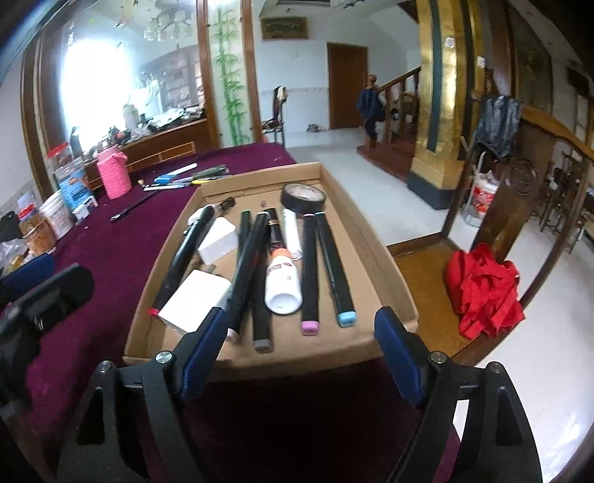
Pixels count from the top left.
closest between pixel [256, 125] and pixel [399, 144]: pixel [256, 125]
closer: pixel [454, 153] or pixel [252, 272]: pixel [252, 272]
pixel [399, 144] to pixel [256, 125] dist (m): 2.30
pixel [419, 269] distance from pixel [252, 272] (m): 0.54
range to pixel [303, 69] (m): 3.44
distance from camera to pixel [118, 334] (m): 0.17
